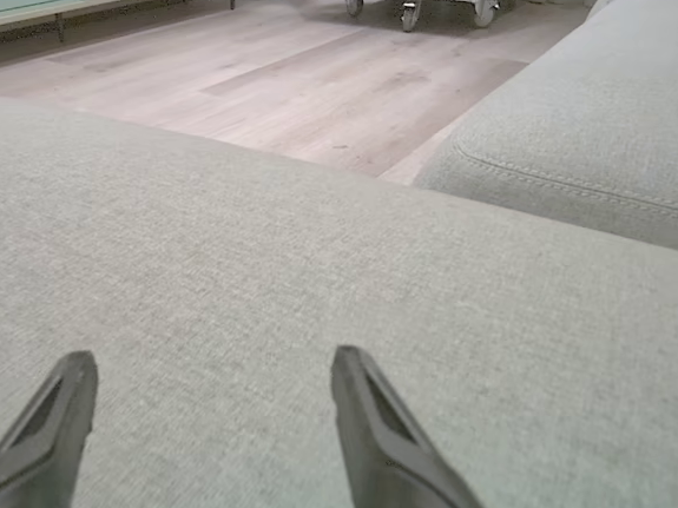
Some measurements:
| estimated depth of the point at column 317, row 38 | 2.47 m. |
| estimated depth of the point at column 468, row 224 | 0.31 m. |
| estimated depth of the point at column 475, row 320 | 0.23 m. |
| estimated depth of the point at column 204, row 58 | 2.13 m. |
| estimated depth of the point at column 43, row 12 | 1.99 m. |
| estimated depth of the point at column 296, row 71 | 2.03 m. |
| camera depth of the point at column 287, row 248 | 0.26 m. |
